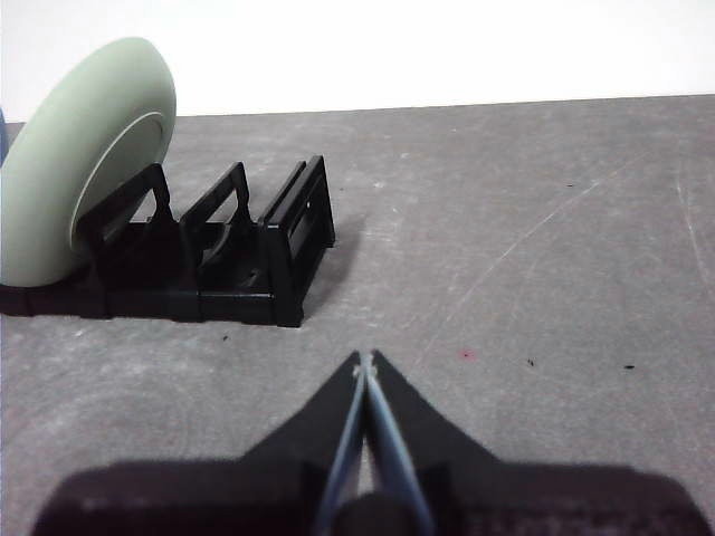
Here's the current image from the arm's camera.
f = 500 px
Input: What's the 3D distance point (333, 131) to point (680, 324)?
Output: 496 millimetres
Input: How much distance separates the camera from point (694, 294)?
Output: 331 millimetres
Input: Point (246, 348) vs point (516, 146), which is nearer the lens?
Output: point (246, 348)
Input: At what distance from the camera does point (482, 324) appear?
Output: 327 millimetres
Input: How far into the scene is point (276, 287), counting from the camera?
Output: 330 millimetres
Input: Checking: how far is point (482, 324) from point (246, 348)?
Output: 154 millimetres
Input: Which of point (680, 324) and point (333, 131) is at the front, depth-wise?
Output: point (680, 324)
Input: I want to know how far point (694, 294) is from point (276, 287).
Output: 274 millimetres
